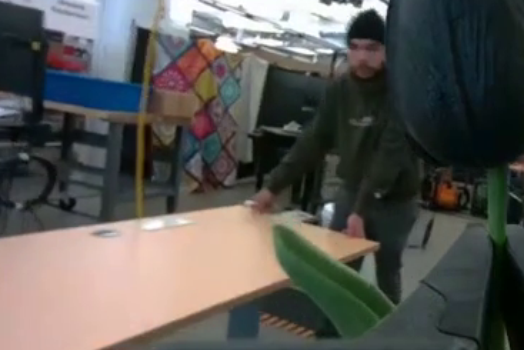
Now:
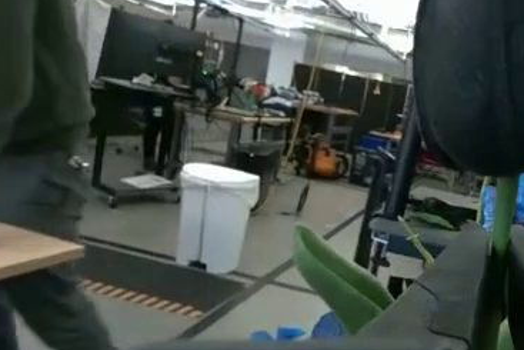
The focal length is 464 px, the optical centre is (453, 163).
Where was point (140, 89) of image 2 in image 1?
[288, 135]
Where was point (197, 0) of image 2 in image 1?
[335, 50]
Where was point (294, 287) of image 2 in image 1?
hidden
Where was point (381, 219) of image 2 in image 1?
hidden
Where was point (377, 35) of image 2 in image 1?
hidden
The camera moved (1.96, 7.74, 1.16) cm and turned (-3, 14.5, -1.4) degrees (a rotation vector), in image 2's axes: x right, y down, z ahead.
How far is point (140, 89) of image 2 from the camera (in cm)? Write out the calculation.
Match in image 1: (288, 135)
Lens distortion: small
Corrected for the turn = (288, 135) rotated by (3, -14.5, 1.4) degrees = (139, 99)
Parallax in y = 99 - 89 = 10 px
Pixels from centre = 99 - 163 = -64 px
Depth = (focal length × move down - pixels from centre × move ahead) / parallax = (464 × 7.74 - (-64) × 1.16) / 10 = (3591.36 - (-74.24)) / 10 = 3665.6 / 10 = 366.6 cm
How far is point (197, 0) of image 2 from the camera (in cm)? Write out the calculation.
Match in image 1: (335, 50)
Lens distortion: small
Corrected for the turn = (335, 50) rotated by (3, -14.5, 1.4) degrees = (199, 6)
Parallax in y = 6 - 0 = 6 px, too small to triangulate
Depth by eye ≈ 468.6 cm
